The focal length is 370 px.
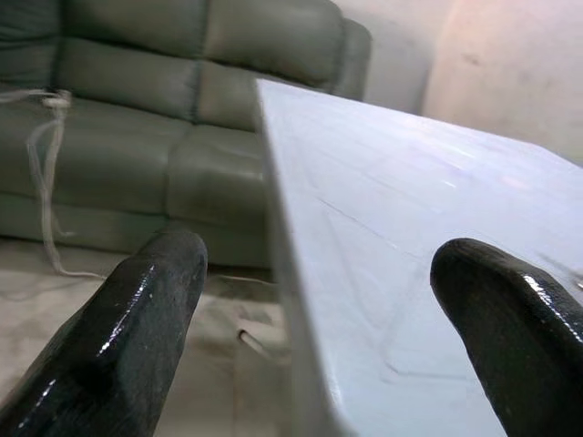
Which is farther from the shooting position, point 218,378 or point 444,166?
point 218,378

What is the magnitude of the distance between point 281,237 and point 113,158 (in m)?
0.816

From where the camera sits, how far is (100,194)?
0.965m

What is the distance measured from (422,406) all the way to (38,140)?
3.445ft

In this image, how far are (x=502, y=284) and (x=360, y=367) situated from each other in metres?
0.110

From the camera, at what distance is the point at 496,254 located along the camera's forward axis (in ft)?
0.277

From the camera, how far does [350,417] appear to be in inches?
5.70

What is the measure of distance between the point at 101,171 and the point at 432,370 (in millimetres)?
961

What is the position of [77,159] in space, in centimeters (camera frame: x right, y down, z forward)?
(-54.8, -14.4, 91.8)

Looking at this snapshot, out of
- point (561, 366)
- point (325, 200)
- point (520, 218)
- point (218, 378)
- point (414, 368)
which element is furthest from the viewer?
point (218, 378)

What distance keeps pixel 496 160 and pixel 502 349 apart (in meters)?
0.723

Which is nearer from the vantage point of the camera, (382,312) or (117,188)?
(382,312)

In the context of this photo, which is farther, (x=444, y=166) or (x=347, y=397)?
(x=444, y=166)

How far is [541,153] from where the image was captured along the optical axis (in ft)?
2.813

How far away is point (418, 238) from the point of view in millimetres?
310

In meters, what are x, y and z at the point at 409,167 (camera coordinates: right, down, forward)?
(0.154, -0.068, 0.500)

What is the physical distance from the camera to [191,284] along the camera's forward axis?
91mm

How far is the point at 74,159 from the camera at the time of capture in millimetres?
916

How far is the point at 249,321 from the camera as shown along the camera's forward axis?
3.624 ft

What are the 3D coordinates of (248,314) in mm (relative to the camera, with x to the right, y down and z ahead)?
(-147, 300, 1131)

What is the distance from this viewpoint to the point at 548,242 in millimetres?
381

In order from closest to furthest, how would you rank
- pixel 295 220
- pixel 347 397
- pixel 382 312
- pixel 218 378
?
pixel 347 397 < pixel 382 312 < pixel 295 220 < pixel 218 378

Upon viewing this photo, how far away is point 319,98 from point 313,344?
2.115 ft
